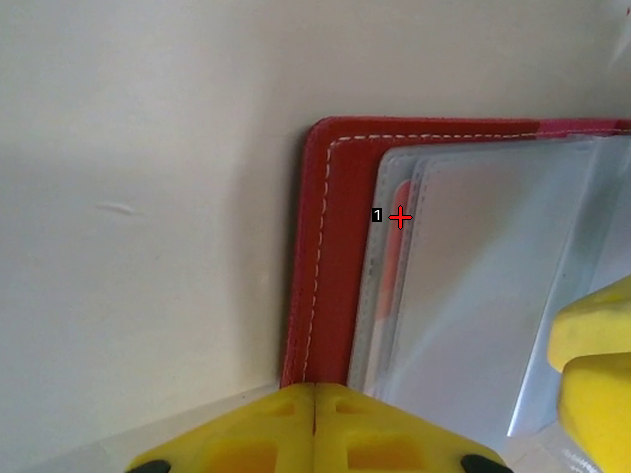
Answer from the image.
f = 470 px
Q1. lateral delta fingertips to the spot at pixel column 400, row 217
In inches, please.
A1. Right: 0.6 inches.

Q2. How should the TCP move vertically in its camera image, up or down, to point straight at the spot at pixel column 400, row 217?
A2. Up.

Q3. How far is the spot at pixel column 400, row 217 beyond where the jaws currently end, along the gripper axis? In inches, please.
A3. 0.6 inches.

